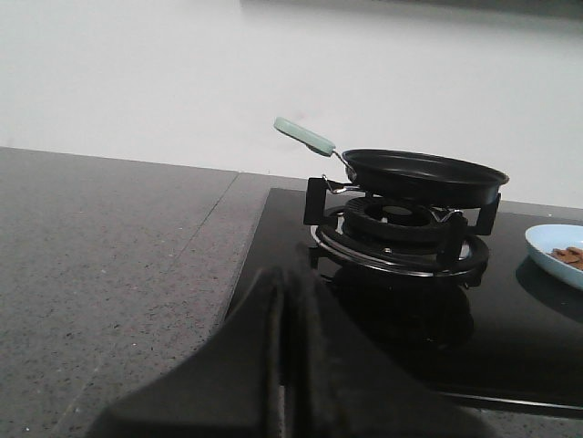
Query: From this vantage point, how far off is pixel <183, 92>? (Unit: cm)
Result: 71.0 centimeters.
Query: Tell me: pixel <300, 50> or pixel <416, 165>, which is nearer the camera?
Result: Pixel <416, 165>.
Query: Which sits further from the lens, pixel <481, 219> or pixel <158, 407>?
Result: Pixel <481, 219>.
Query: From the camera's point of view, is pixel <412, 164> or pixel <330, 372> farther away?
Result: Pixel <412, 164>.
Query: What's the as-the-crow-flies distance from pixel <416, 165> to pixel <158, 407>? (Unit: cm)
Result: 50.7 centimeters.
